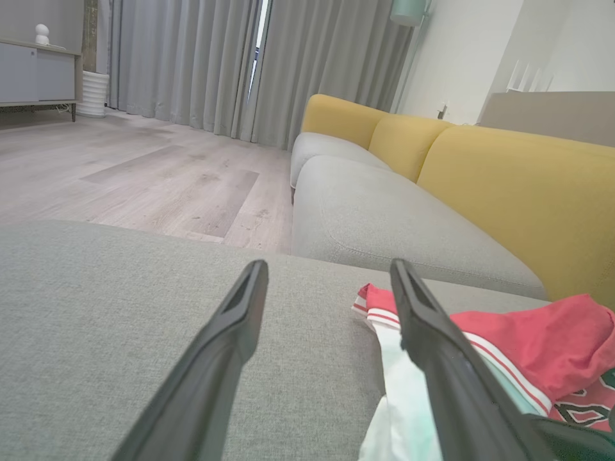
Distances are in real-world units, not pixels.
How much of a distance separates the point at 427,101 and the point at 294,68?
4.959ft

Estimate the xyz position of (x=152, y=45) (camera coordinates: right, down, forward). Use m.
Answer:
(-1.510, -1.816, 3.174)

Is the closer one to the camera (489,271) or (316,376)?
(316,376)

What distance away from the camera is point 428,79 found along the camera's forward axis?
2.575 meters

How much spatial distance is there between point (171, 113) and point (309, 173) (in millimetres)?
2769

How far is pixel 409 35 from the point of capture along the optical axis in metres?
3.211

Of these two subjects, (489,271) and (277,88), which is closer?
(489,271)

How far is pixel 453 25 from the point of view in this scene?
2.311 meters

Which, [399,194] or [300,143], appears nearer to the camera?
[399,194]

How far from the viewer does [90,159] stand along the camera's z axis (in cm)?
173.0

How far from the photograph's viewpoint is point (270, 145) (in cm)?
356.9

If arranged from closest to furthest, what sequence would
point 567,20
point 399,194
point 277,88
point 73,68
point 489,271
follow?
point 489,271 → point 399,194 → point 567,20 → point 73,68 → point 277,88

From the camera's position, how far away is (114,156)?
74.09 inches

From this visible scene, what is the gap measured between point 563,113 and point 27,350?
1.639m

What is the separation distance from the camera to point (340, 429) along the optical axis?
0.648 ft

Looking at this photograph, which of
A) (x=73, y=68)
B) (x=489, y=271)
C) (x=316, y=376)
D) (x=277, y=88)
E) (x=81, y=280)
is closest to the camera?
(x=316, y=376)

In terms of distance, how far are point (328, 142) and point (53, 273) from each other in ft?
6.593

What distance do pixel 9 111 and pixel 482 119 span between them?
3.146 metres

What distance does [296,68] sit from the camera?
3.304m

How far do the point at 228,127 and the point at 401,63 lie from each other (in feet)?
6.436

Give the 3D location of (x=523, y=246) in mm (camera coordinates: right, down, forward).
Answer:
(604, 45, 833)

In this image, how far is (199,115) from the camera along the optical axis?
3430 millimetres

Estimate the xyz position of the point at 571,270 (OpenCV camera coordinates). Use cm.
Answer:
(62.0, 9.3, 68.0)
